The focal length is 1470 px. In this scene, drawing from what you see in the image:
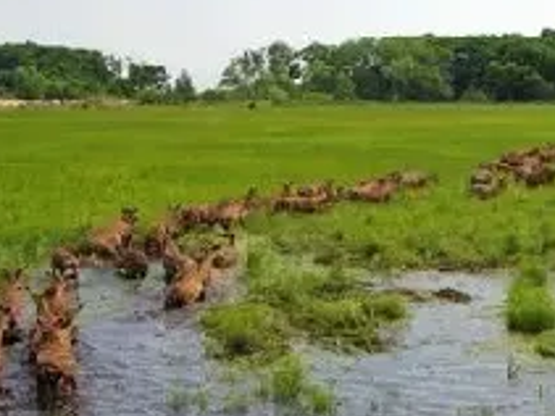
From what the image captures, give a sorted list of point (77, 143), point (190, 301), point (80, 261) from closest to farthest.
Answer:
point (190, 301) < point (80, 261) < point (77, 143)

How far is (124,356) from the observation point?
21950 mm

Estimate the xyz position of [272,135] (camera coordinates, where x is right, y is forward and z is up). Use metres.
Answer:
(-0.24, 79.20, 3.85)

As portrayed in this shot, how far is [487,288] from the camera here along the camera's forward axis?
1095 inches

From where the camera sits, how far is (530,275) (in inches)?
1116

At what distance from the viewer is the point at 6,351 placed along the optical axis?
2223cm

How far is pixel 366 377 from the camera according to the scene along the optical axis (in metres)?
20.3

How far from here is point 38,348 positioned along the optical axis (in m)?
20.1

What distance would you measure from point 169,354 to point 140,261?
7.54m

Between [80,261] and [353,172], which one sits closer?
[80,261]

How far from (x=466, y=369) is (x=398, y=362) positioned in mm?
1137

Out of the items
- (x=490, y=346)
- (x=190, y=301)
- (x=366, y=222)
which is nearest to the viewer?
(x=490, y=346)

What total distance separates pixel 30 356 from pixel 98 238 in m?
11.2

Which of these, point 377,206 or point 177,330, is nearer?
point 177,330

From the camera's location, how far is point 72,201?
43772 millimetres

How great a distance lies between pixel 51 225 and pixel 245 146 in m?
33.1

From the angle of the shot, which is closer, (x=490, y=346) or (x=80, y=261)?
(x=490, y=346)

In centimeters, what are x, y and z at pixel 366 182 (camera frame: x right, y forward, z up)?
(270, 4445, 76)

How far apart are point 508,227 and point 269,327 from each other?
1352 centimetres

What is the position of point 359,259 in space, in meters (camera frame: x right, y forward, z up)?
(1.74, 31.48, -1.10)

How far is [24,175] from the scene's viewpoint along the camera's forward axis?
53.1 meters

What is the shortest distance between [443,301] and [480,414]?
8.30 m

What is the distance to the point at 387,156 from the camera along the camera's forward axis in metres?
62.5
